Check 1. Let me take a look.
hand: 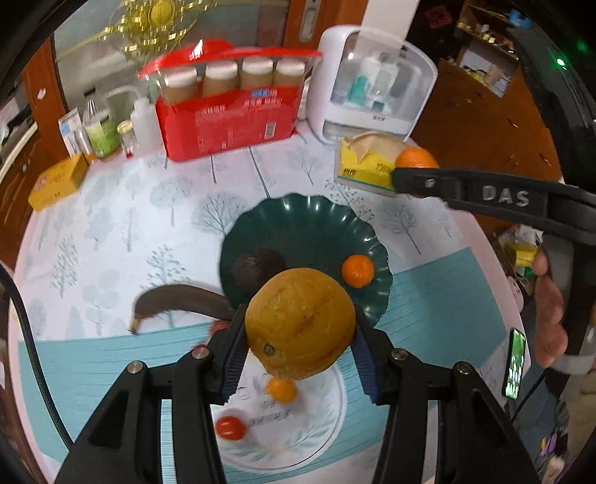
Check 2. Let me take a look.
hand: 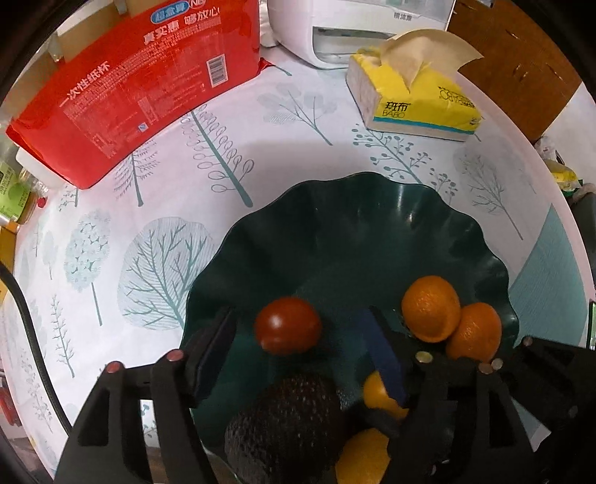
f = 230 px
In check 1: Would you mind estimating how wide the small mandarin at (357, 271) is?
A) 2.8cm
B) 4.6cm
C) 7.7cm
B)
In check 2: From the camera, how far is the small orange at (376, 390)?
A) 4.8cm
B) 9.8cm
B)
